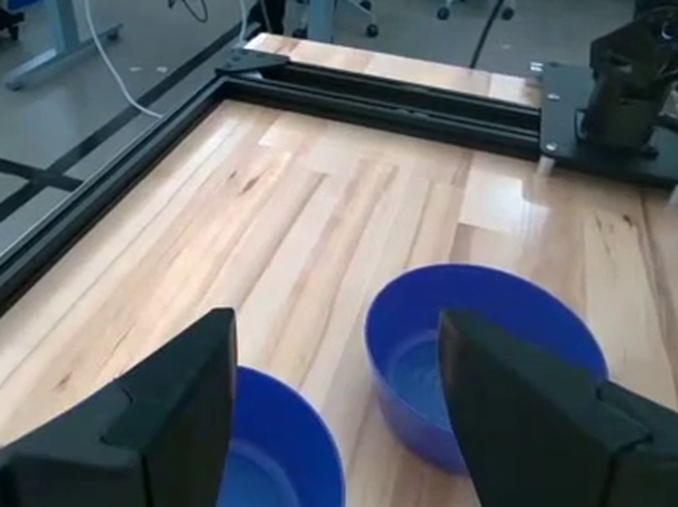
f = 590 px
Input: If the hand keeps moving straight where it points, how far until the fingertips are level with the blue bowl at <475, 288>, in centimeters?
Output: Something like 21.6 centimeters.
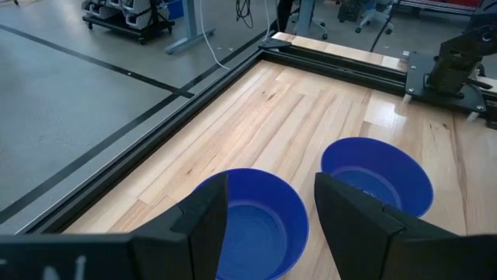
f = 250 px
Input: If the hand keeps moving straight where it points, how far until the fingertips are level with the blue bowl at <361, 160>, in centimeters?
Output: Something like 20.9 centimeters.
